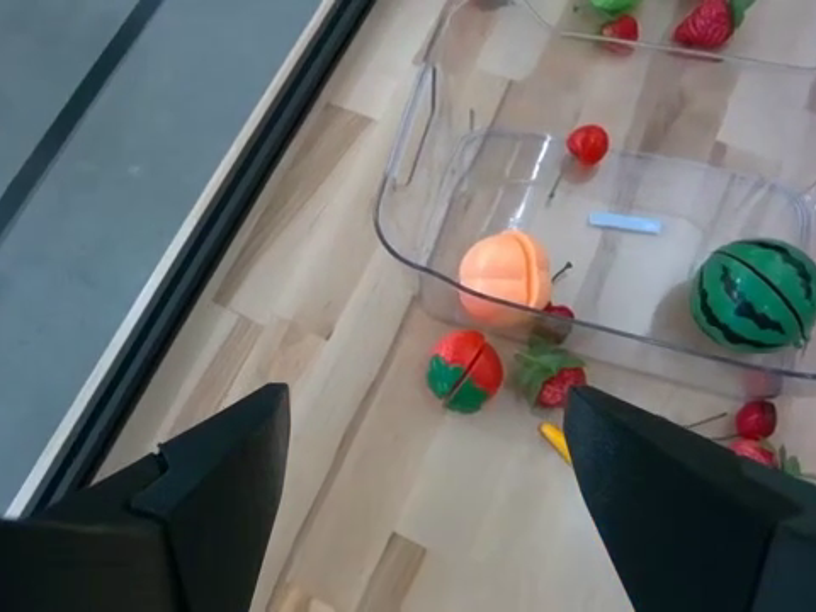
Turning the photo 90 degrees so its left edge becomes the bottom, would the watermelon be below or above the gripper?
above

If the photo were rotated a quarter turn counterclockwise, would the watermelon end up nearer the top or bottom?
top

